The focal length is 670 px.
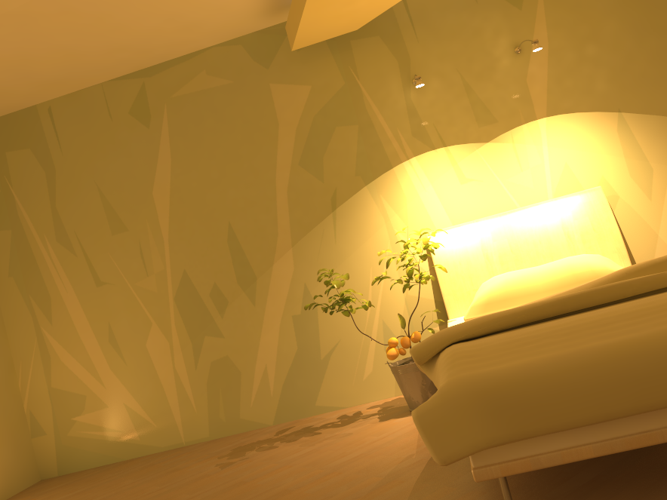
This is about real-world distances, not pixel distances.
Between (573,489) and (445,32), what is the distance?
2867 millimetres

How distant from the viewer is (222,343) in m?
4.19

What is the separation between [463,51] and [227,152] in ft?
5.14

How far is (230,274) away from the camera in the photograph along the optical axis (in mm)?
4190

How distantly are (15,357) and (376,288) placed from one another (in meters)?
2.44

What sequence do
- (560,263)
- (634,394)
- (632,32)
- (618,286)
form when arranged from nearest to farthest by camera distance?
(634,394), (618,286), (560,263), (632,32)

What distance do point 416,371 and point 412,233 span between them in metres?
0.93

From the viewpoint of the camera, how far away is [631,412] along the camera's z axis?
5.18 ft

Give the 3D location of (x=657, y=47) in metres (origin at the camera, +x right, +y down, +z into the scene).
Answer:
(1.84, -1.15, 3.80)

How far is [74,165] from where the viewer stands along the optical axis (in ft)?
14.3

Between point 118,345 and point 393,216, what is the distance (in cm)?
194

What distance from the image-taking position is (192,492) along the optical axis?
3.04 m

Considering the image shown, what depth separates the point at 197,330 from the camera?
4220 millimetres

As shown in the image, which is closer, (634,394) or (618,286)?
(634,394)

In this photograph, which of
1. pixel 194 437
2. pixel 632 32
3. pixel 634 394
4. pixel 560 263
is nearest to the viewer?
pixel 634 394

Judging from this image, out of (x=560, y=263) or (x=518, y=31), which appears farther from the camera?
(x=518, y=31)

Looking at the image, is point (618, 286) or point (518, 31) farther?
point (518, 31)

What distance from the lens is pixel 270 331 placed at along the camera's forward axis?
4142 mm

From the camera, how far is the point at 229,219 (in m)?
4.19

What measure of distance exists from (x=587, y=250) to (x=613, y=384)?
88.0 inches

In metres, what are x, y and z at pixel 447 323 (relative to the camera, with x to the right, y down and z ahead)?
(0.61, 0.40, 3.59)

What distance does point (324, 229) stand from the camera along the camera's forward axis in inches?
161

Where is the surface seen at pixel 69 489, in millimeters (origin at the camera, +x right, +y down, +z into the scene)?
(-1510, 1370, 3831)
